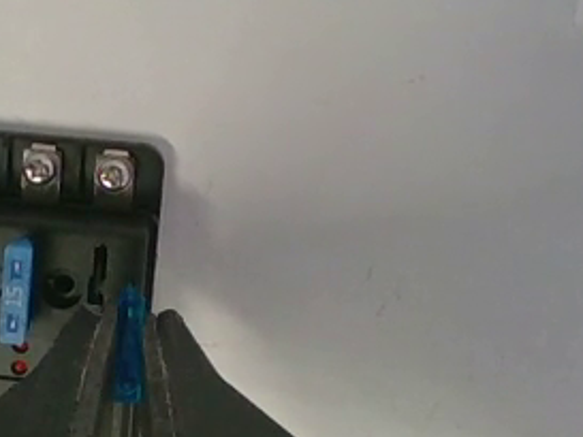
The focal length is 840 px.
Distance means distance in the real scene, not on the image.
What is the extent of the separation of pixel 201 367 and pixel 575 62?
113 millimetres

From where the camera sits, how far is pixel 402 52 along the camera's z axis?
17.8 cm

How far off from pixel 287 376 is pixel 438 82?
7.0 cm

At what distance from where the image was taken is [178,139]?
17.6cm

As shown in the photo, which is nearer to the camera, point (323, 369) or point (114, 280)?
point (114, 280)

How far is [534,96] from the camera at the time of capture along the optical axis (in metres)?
0.183

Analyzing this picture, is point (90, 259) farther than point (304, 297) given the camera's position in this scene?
No

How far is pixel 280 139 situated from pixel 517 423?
8.2cm

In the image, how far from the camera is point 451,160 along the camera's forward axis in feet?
0.601

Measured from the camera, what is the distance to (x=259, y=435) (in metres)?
0.088

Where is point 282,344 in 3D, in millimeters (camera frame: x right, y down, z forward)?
(-2, 28, 186)

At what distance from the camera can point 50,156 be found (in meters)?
0.166

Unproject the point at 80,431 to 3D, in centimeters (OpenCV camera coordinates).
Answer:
(-2.4, 2.4, 9.1)

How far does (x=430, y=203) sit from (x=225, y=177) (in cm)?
4.3

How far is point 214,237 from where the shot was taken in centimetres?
18.0

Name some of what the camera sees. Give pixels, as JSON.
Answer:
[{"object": "blue fuse", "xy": [129, 340]}]

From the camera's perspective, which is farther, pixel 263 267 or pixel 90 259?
pixel 263 267

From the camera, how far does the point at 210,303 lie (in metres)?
0.183
